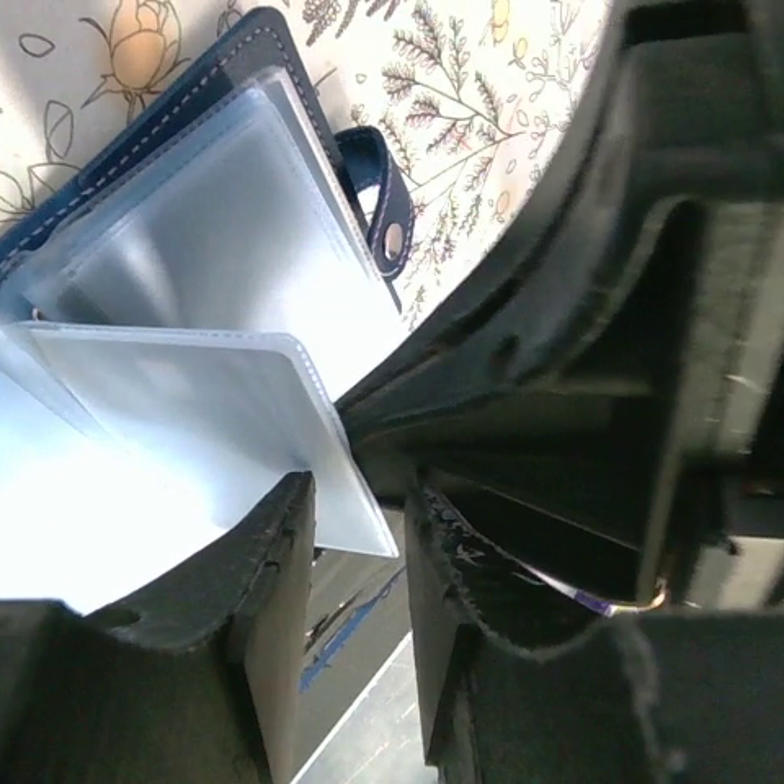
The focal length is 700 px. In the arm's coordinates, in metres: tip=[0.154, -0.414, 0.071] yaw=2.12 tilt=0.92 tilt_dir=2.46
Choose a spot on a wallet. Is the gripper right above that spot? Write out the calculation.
Wallet: pixel (100, 404)
Where the gripper would land: (351, 485)
Offset right in the picture ≈ -0.029 m
Offset up in the picture ≈ 0.018 m
Picture right, in the arm's axes = (cos(yaw), sin(yaw)) = (cos(2.12), sin(2.12)) = (-0.522, 0.853)
Picture up, in the arm's axes = (-sin(yaw), cos(yaw)) = (-0.853, -0.522)
Move = offset right * picture right + offset up * picture up = -0.029 * (-0.522, 0.853) + 0.018 * (-0.853, -0.522) = (0.000, -0.034) m
Goal = tip + move = (0.154, -0.414) + (0.000, -0.034) = (0.154, -0.448) m
Distance to move = sqrt(0.000^2 + (-0.034)^2) = 0.034 m
Lined up (within 0.02 m)? 0.034 >= 0.02, so no
